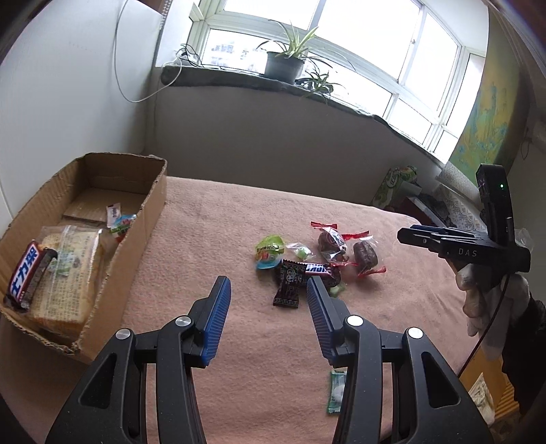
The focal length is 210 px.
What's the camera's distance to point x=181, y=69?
About 50.6 cm.
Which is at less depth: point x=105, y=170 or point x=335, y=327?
Point x=335, y=327.
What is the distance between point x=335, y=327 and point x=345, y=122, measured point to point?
About 84.7 cm.
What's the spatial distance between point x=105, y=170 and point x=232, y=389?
About 33.7 cm.
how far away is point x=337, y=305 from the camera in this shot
About 8.8 cm.
